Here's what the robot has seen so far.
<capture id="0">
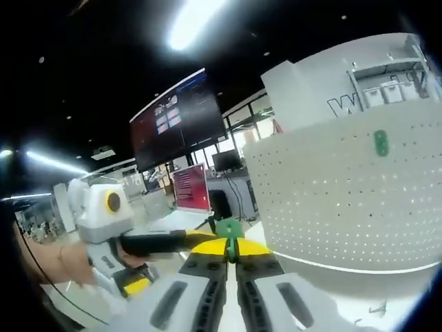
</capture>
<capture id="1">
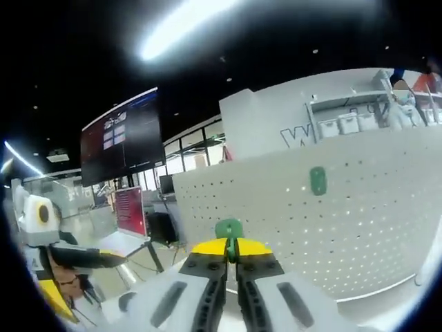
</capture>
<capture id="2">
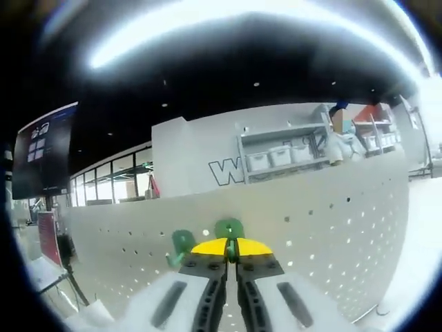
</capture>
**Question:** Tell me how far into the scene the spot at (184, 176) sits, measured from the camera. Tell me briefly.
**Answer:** 8.4 feet, roughly.

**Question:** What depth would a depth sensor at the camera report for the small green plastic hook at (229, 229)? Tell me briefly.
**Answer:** The depth is 0.4 feet.

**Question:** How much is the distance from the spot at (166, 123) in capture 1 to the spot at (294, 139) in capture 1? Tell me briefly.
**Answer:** I'd say 10.6 feet.

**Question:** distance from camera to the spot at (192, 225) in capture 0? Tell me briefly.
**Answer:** I'd estimate 2.0 feet.

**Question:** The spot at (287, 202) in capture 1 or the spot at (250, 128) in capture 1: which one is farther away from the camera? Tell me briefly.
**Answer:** I'd go with the spot at (250, 128) in capture 1.

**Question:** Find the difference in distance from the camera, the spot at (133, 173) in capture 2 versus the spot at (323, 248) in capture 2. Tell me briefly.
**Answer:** It's 10.9 feet farther away.

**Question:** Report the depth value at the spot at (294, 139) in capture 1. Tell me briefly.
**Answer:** 8.1 feet, roughly.

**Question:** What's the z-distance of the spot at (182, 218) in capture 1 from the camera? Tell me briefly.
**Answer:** Roughly 1.3 feet.

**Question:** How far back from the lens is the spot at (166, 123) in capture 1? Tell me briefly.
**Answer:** Estimated at 11.9 feet.

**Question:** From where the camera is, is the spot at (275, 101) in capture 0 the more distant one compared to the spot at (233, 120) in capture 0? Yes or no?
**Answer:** No.

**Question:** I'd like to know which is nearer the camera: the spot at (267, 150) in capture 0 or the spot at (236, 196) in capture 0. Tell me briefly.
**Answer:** the spot at (267, 150) in capture 0

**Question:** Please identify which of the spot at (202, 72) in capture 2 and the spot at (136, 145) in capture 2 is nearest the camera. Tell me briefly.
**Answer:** The nearer one is the spot at (202, 72) in capture 2.

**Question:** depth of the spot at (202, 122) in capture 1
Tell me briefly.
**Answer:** Depth: 13.3 feet.

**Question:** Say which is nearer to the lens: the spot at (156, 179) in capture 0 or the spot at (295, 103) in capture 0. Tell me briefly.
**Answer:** The nearer one is the spot at (295, 103) in capture 0.

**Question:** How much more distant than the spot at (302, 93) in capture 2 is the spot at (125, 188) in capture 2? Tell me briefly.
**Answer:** The gap is 3.3 feet.

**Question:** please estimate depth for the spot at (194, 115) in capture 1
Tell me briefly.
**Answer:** It's 11.6 feet away.

